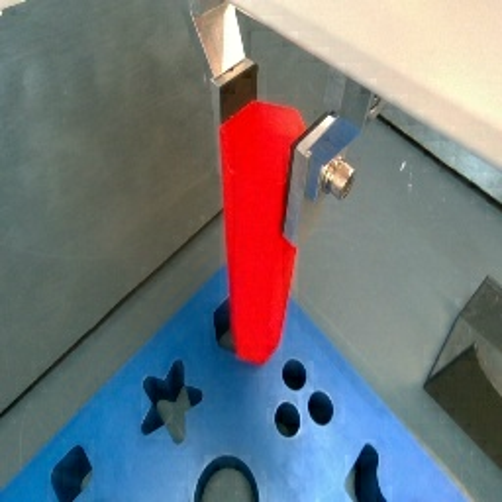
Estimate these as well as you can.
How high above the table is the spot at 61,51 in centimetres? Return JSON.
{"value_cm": 14.0}
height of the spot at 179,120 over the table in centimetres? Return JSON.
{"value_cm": 7.9}
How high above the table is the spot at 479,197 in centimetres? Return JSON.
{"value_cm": 0.0}
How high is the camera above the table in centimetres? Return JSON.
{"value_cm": 28.5}
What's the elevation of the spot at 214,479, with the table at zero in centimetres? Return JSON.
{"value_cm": 0.0}
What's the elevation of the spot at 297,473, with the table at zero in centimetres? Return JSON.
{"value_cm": 4.9}
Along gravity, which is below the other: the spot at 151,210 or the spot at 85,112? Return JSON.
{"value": "spot at 151,210"}
